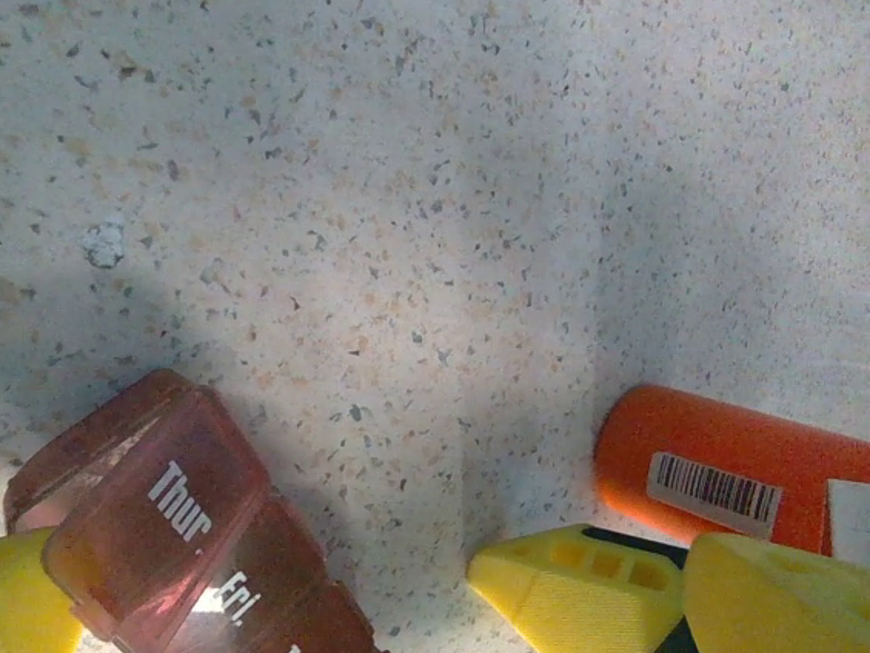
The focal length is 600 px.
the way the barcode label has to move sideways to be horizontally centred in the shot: left.
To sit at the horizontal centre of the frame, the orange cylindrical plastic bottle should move left.
